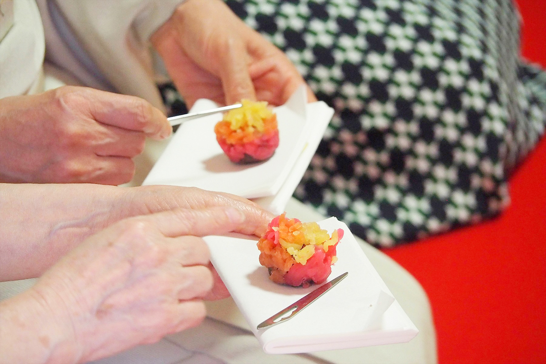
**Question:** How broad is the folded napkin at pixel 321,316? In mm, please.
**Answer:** Around 78 mm.

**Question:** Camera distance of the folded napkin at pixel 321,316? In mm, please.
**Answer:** Around 386 mm.

